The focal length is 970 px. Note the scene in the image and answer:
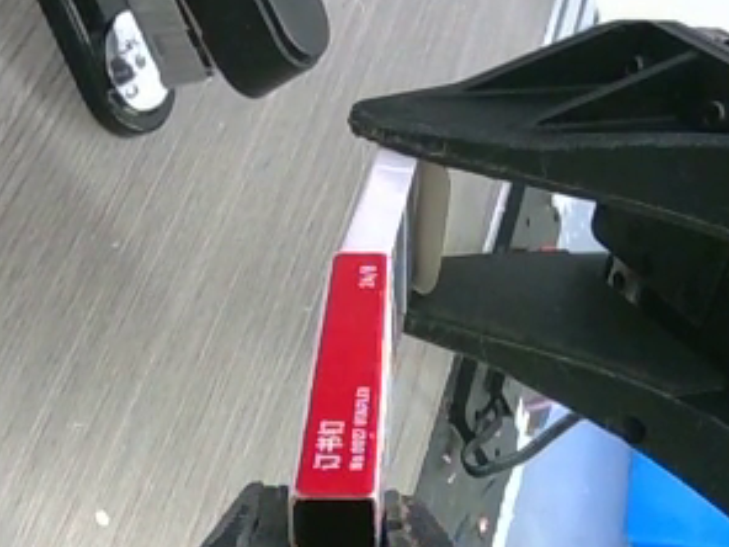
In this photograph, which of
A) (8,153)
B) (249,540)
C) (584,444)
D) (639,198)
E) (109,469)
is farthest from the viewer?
(584,444)

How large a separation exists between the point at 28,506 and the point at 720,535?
27.51 inches

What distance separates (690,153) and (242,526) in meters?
0.125

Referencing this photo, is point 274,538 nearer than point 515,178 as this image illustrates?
Yes

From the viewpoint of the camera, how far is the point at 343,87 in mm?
423

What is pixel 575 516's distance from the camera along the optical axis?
70.9cm

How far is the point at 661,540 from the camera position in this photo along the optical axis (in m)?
0.827

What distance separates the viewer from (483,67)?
570 millimetres

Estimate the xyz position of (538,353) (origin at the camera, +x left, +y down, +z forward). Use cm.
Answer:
(-4.0, 1.9, 22.5)

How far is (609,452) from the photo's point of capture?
798 millimetres

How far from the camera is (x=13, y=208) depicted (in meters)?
0.260

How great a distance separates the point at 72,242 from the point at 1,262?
2.7cm

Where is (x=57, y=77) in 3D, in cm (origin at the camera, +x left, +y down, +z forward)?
(8.6, -5.4, 27.6)

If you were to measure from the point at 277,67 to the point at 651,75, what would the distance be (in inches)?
3.76

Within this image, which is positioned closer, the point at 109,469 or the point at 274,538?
the point at 274,538

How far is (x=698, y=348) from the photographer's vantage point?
9.33 inches

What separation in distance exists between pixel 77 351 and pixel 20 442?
0.106 feet

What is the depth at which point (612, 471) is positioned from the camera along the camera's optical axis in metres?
0.805

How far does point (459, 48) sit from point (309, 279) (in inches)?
7.98

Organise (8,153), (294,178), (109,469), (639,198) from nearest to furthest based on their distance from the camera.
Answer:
(639,198), (8,153), (109,469), (294,178)

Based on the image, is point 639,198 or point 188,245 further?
point 188,245

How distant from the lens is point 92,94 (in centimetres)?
28.3

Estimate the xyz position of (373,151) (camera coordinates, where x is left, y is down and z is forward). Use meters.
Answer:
(-0.004, -0.054, 0.446)
